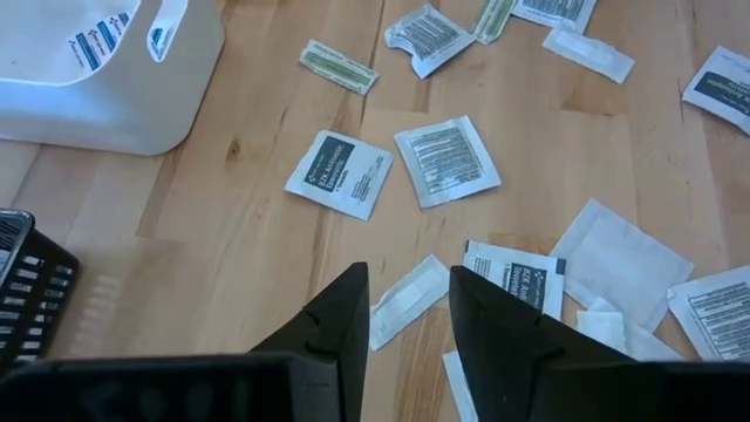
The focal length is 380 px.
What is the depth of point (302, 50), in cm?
28.3
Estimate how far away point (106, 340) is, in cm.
21.6
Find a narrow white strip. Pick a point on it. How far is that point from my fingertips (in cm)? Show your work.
Where the fingertips would meet: at (413, 280), depth ≈ 11.0 cm
Narrow white strip: at (406, 300), depth ≈ 21.3 cm
Forward = object depth - fingertip depth = 21.3 - 11.0 = 10.3 cm
Right of the fingertips ≈ 0.6 cm
Down from the fingertips ≈ 2.9 cm
Straight-line distance = sqrt(forward^2 + right^2 + down^2) = sqrt(10.3^2 + 0.6^2 + 2.9^2) = 10.7 cm
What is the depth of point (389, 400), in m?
0.197
